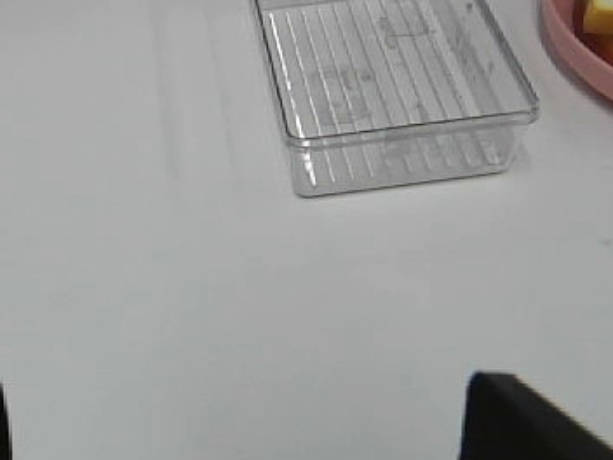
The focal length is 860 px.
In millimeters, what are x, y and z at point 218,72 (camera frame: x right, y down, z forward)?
(-56, -101, 543)

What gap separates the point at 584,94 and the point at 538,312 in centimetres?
16.7

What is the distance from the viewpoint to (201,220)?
46.5cm

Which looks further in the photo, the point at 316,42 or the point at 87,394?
the point at 316,42

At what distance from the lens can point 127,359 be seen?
0.408 meters

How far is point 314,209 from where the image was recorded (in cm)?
47.2

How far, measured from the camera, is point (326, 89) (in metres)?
0.534

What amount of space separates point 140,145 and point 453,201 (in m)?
0.183

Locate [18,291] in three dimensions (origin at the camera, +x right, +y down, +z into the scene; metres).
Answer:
(-0.148, 0.032, 0.431)

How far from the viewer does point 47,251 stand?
17.63 inches

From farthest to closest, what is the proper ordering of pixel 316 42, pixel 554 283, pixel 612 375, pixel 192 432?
1. pixel 316 42
2. pixel 554 283
3. pixel 612 375
4. pixel 192 432

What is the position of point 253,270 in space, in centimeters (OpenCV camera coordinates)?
(-2.8, 2.1, 44.4)

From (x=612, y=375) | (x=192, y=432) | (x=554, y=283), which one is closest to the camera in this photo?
(x=192, y=432)

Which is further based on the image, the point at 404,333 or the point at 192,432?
the point at 404,333

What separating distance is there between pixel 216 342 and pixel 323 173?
0.110m

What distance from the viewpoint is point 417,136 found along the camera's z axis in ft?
1.474

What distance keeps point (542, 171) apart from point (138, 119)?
0.775 feet

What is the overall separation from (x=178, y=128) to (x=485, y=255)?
7.57 inches

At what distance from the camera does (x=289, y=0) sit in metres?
0.583

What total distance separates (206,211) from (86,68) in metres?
0.147

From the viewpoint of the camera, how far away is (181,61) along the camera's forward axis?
1.800 feet

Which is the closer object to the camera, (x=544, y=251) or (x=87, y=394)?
(x=87, y=394)

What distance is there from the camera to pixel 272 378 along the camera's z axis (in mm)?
404
